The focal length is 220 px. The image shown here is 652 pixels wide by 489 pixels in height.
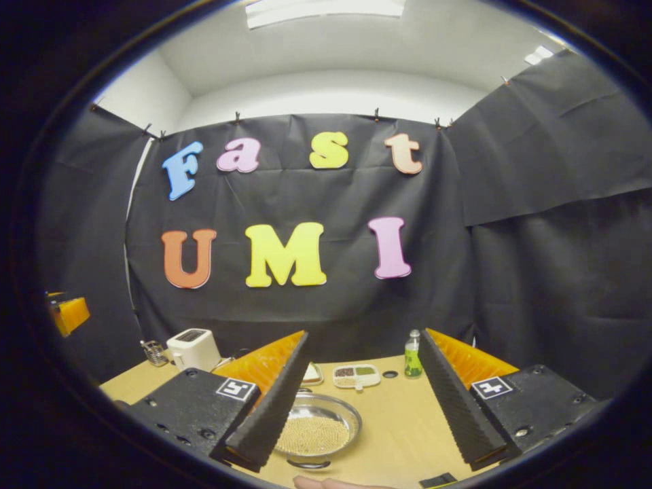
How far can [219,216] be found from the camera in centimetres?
95.6

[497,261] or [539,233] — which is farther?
[497,261]

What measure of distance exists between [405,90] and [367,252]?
169.2cm

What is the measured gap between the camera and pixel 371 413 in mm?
411

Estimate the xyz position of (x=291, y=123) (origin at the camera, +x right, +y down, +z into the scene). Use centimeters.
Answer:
(-23.7, -80.2, 110.0)

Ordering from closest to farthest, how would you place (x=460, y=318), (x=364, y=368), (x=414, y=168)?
(x=364, y=368)
(x=460, y=318)
(x=414, y=168)

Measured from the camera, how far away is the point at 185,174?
3.012 feet

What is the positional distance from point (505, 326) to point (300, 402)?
85.3 centimetres

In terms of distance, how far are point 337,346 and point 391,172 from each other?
993mm

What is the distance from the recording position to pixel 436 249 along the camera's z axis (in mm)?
939

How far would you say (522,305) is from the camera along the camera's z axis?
1.827ft

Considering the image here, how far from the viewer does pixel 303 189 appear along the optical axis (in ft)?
3.38

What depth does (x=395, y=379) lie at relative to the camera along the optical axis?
57.0 centimetres

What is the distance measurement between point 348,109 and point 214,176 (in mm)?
1039

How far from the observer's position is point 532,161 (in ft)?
1.63

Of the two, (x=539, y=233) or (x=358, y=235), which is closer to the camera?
(x=539, y=233)

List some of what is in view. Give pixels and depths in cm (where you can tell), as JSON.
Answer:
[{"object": "toaster", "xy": [193, 348], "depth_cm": 56.3}, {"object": "desk", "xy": [400, 421]}, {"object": "pot", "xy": [317, 431]}, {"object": "divided dish", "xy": [356, 375], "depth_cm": 62.3}, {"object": "bottle", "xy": [412, 354], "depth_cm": 55.5}]

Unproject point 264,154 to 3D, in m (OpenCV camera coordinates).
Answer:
(-0.346, -0.541, 1.051)
